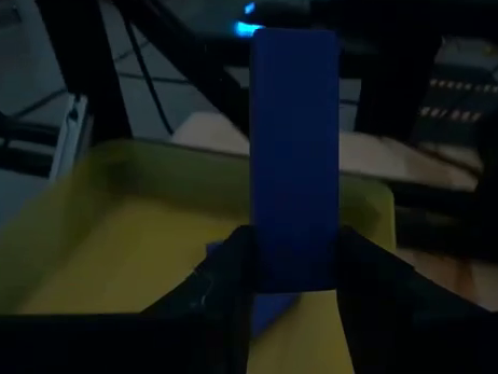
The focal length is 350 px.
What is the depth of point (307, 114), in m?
0.096
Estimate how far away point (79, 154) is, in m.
0.293
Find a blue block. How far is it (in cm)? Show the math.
Position in the image: (294, 56)
Endpoints: (293, 291), (295, 30)
Span in the image = √((295 − 293)² + (291 − 30)²) = 261 px
Actual span ≈ 7.1 cm
Distance = focal length × actual span / span in the image = 350 × 7.1 / 261 = 9.5 cm
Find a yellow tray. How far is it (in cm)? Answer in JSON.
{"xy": [98, 248], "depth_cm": 29.5}
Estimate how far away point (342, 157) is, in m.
0.392
